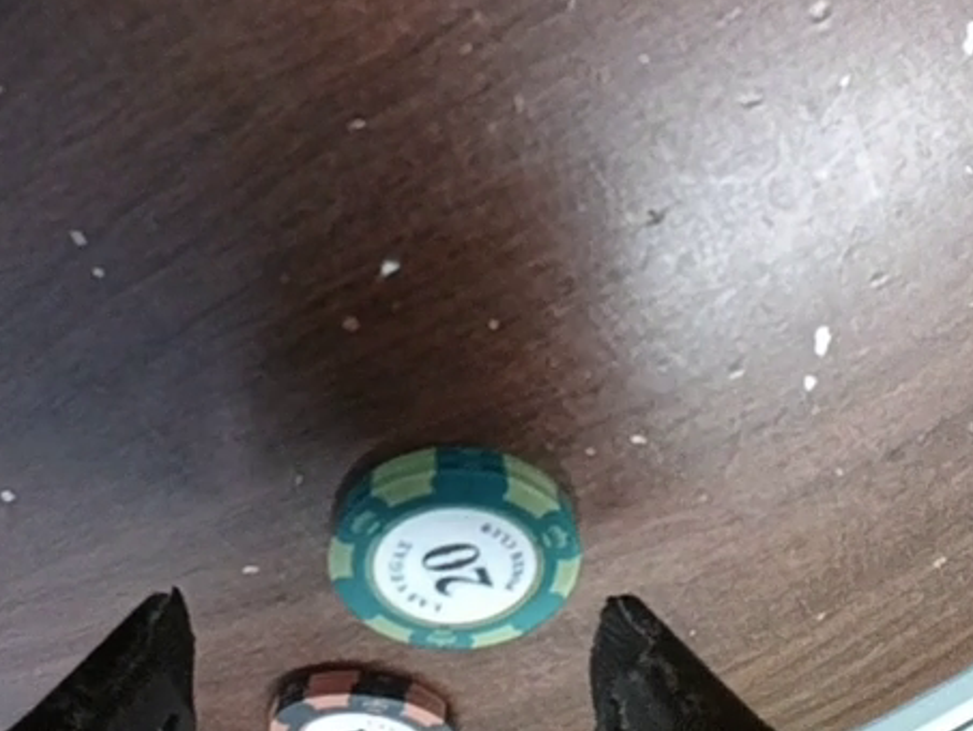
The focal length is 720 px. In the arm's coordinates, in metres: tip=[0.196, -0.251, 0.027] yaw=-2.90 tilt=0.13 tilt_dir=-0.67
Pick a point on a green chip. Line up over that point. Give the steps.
Green chip: at (454, 553)
Spot straight below the gripper: (398, 570)
Error right in the image ≈ 0.008 m
Error up in the image ≈ 0.004 m
Image right, in the arm's axes = (cos(yaw), sin(yaw)) = (cos(-2.90), sin(-2.90)) = (-0.971, -0.239)
Image up, in the arm's axes = (-sin(yaw), cos(yaw)) = (0.239, -0.971)
Move = error right · image right + error up · image up = 0.008 · (-0.971, -0.239) + 0.004 · (0.239, -0.971) = (-0.007, -0.006) m
Goal = tip + move = (0.196, -0.251) + (-0.007, -0.006) = (0.189, -0.257) m
Distance to move = √((-0.007)² + (-0.006)²) = 0.009 m
Already lined up (within 0.02 m)? 0.009 < 0.02, so yes
